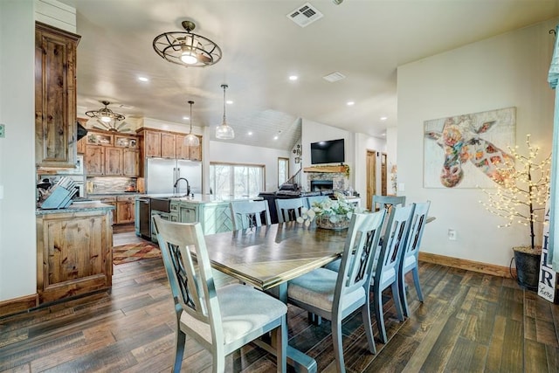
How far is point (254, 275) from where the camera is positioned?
3.70 feet

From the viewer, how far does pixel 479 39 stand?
307 cm

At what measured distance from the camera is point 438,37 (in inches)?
118

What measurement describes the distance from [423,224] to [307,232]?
111 centimetres

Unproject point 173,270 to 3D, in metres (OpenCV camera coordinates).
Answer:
(-0.54, 0.42, 1.26)

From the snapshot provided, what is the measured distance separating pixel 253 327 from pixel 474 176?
3348 mm

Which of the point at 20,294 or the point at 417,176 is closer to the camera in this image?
the point at 20,294

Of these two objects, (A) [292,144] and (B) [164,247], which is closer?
(B) [164,247]

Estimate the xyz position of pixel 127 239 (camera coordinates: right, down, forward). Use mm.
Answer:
(-2988, 1050, 4906)

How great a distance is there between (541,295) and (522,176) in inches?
49.6

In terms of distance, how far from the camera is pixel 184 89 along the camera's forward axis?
4.79 meters

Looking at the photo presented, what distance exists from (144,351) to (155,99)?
16.4 feet

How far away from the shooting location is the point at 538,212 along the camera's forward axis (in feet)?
9.12

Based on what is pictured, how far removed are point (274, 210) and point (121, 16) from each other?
3976 millimetres

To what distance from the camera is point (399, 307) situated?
2068 millimetres

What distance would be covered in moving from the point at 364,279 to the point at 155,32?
11.0ft

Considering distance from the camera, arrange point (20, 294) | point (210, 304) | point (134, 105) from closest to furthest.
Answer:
point (210, 304) → point (20, 294) → point (134, 105)

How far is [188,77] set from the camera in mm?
4191

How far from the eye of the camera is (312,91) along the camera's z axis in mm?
4836

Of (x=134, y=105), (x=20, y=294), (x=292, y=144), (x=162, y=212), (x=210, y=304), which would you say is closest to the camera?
(x=210, y=304)

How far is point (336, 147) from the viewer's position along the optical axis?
8211mm

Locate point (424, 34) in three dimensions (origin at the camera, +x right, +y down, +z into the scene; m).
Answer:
(1.71, -1.79, 2.94)

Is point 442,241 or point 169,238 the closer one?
point 169,238
